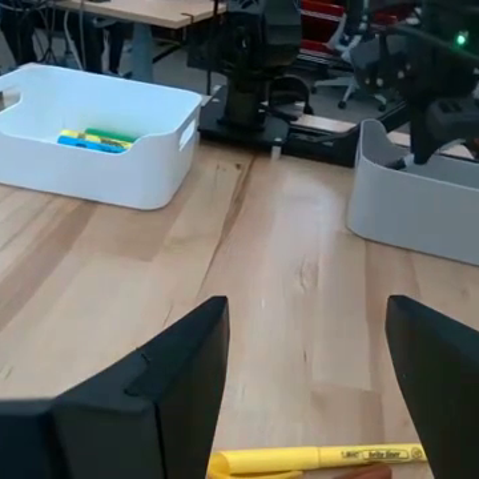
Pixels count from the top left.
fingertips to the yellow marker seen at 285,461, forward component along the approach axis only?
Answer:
80 millimetres
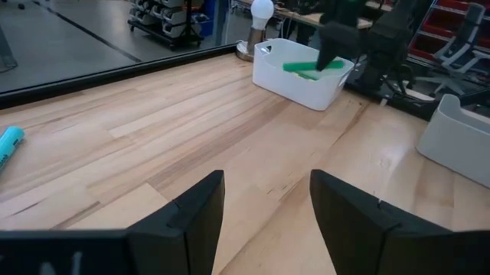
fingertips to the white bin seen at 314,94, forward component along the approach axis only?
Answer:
396 millimetres
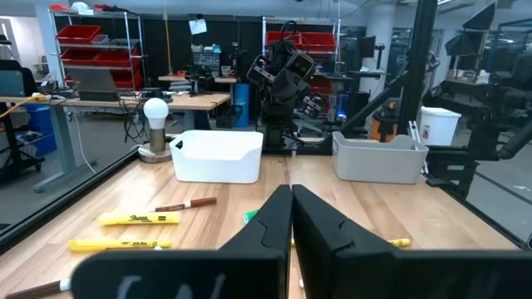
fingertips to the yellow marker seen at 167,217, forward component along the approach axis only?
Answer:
275 millimetres
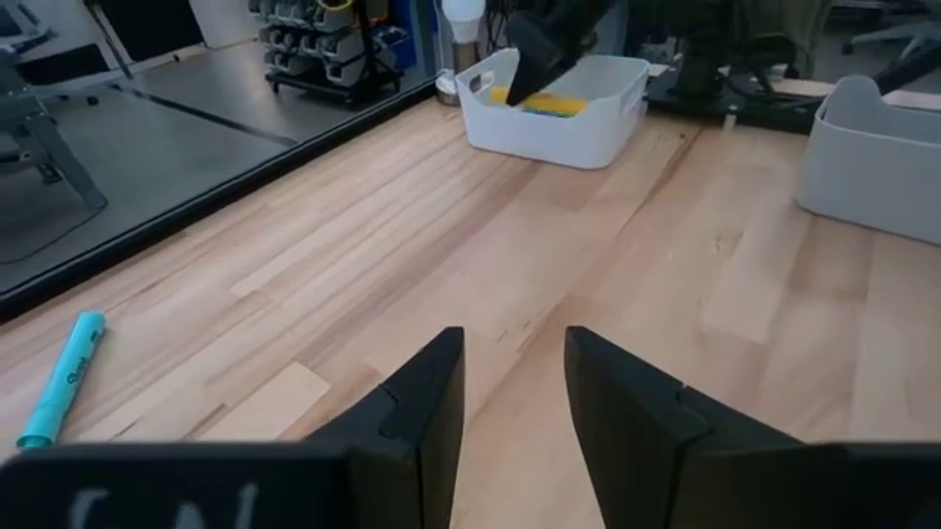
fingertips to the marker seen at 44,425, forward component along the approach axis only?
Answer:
150 millimetres
